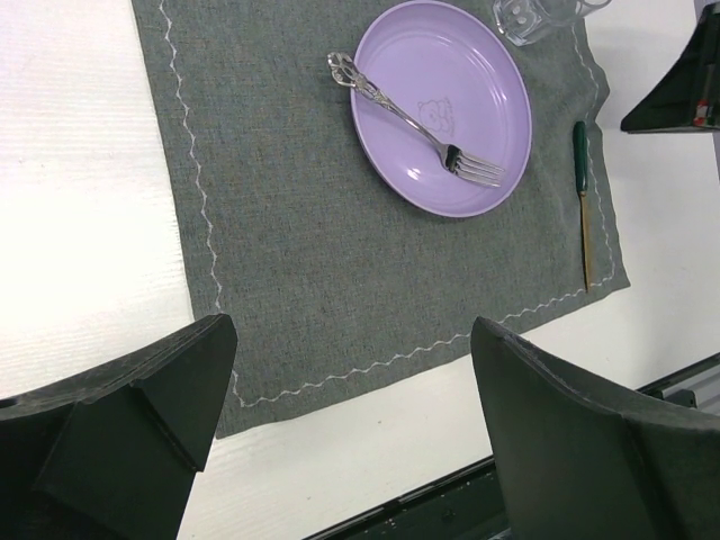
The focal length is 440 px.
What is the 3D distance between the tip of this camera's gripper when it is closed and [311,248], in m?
0.22

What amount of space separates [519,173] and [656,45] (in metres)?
0.35

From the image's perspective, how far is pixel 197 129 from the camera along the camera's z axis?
0.33 metres

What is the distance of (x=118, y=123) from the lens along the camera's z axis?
30.9 cm

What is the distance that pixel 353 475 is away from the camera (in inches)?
14.64

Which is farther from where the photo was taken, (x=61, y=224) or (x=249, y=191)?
(x=249, y=191)

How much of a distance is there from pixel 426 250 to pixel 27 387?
1.051 ft

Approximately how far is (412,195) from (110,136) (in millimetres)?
241

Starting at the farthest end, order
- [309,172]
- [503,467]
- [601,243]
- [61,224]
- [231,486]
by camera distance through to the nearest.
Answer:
[601,243]
[309,172]
[231,486]
[61,224]
[503,467]

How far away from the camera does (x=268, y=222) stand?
351mm

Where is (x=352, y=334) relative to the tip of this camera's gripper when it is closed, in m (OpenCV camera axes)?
(-0.006, 0.035, 0.228)

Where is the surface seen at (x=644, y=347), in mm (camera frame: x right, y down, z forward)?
(350, 91, 547)

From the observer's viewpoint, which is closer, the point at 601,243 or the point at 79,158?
the point at 79,158

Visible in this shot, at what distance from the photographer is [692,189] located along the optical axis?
608mm

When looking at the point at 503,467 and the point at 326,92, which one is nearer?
the point at 503,467

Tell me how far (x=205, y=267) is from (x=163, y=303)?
3.9 cm

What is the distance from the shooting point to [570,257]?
0.49 m

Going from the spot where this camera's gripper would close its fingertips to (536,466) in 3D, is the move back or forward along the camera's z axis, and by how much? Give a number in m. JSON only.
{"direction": "back", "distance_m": 0.059}

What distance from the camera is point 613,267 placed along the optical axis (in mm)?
526

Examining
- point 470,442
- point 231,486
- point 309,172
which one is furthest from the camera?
point 470,442

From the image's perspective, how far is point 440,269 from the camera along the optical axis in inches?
16.53

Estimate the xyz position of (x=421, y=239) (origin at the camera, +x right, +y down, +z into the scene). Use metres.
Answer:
(0.053, -0.033, 0.412)

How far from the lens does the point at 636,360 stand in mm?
539

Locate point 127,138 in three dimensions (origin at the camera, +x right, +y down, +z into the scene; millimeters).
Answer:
(-169, -96, 311)

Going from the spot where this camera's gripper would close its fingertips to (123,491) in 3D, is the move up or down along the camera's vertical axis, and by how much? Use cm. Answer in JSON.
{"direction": "down", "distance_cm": 2.5}

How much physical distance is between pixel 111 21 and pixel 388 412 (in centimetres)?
37.1

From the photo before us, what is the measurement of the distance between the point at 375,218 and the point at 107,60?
9.16 inches
